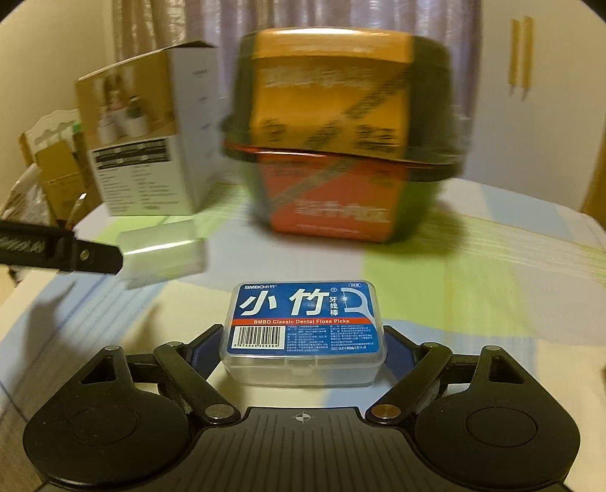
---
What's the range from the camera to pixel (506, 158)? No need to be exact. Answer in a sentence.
Pixel (506, 158) sits 64 cm from the camera.
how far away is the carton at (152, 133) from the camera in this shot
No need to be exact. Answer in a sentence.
From where the picture was taken, the carton at (152, 133) is about 22 cm away.
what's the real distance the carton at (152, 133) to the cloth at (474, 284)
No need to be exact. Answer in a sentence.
The segment joining the carton at (152, 133) and the cloth at (474, 284) has a length of 32 cm.
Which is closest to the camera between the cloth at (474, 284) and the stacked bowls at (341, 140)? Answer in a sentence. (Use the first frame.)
The cloth at (474, 284) and the stacked bowls at (341, 140) differ in depth, and the closer of them is the stacked bowls.
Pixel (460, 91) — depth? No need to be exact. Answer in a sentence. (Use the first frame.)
From the lens, pixel (460, 91) is about 86 cm away.
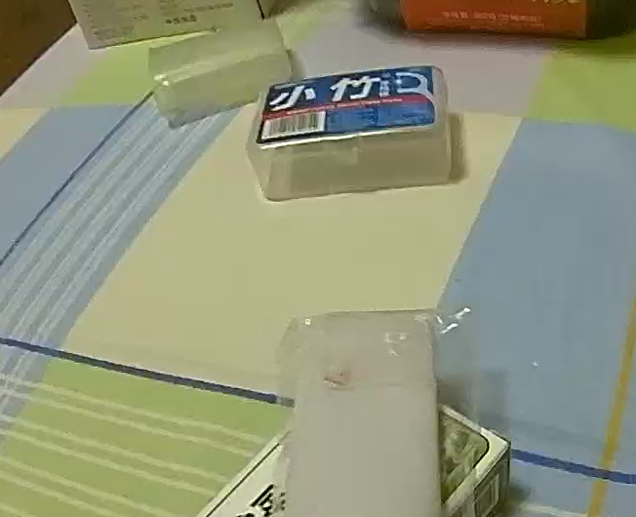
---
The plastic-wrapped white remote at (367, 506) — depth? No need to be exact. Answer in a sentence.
The range from the camera to the plastic-wrapped white remote at (367, 506) is 16 cm.
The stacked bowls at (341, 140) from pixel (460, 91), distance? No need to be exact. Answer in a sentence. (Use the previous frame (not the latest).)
The direct distance between the stacked bowls at (341, 140) and pixel (460, 91) works out to 111 cm.
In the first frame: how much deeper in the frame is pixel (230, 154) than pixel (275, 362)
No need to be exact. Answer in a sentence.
The depth of pixel (230, 154) exceeds that of pixel (275, 362) by 9 cm.
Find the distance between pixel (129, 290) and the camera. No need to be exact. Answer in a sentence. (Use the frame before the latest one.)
The camera depth at pixel (129, 290) is 20 cm.
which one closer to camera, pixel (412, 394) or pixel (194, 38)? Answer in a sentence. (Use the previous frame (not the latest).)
Between pixel (412, 394) and pixel (194, 38), the one that comes first in depth is pixel (412, 394).
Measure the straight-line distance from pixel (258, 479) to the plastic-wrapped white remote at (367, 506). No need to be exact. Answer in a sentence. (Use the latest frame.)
The 3D distance between pixel (258, 479) and the plastic-wrapped white remote at (367, 506) comes to 4 cm.
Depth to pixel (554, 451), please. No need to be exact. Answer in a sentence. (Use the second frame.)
The camera is separated from pixel (554, 451) by 21 cm.
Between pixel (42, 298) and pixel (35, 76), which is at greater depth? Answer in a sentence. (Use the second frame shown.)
Comparing pixel (42, 298) with pixel (35, 76), the object at greater depth is pixel (35, 76).
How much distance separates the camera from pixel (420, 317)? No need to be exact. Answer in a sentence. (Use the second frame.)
The estimated depth of pixel (420, 317) from the camera is 21 cm.
